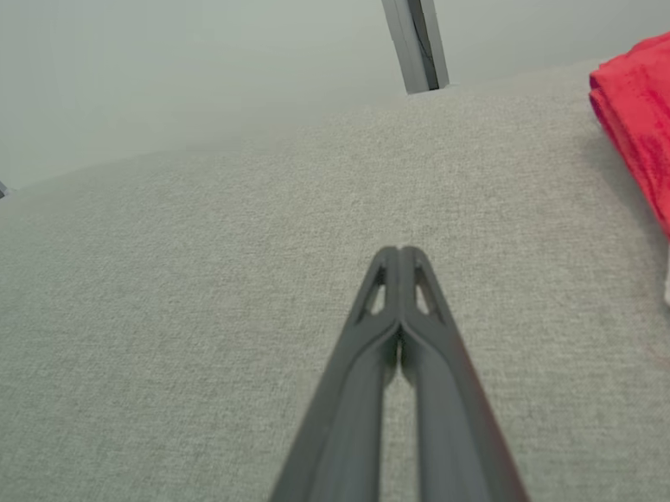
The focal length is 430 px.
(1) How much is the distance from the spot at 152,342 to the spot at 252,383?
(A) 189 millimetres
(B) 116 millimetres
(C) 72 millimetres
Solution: C
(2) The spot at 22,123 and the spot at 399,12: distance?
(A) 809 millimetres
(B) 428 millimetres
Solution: A
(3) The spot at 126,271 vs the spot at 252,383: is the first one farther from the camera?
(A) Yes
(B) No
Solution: A
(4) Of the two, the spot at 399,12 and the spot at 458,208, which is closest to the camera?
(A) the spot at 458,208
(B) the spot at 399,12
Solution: A
